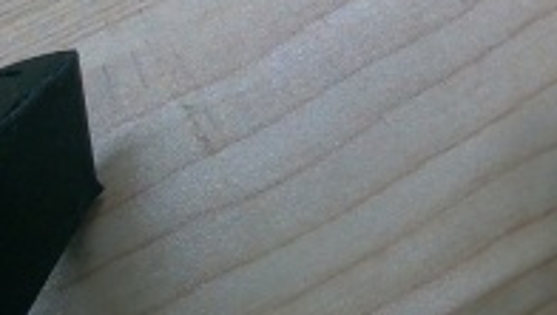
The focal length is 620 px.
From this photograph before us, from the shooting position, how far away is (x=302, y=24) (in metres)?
0.115

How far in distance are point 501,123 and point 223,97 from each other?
50 mm

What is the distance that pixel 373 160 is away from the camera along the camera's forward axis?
0.106 m

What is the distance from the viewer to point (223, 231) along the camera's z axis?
10.3 cm

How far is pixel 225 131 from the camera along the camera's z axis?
0.109 metres

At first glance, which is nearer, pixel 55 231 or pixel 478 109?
pixel 55 231

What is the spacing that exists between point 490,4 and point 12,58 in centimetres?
9.0

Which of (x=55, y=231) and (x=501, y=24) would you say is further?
(x=501, y=24)

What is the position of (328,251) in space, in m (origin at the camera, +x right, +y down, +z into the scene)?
(0.008, 0.015, 0.102)

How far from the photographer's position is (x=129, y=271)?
0.102m

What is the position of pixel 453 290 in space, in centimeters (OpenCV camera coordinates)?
(2.8, 2.1, 9.9)

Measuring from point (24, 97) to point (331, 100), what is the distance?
53mm

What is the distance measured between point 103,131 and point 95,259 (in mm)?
22

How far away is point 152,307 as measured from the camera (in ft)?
0.328

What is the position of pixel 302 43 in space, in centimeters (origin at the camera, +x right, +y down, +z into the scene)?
(0.5, -2.1, 11.4)

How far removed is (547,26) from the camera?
0.113m

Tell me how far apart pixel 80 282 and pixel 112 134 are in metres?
0.025

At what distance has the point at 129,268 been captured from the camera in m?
0.102

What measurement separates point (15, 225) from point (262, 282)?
0.041 meters

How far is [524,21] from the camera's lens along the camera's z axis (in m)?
0.114

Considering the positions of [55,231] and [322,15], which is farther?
[322,15]
